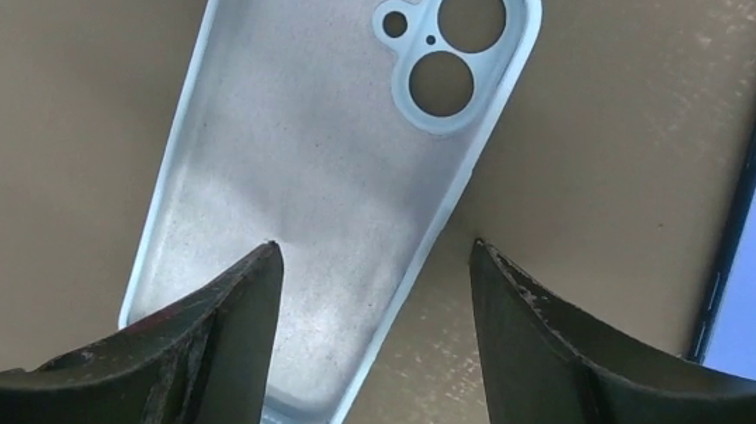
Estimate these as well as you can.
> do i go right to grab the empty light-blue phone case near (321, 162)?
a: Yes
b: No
b
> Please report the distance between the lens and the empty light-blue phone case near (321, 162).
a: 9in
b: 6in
b
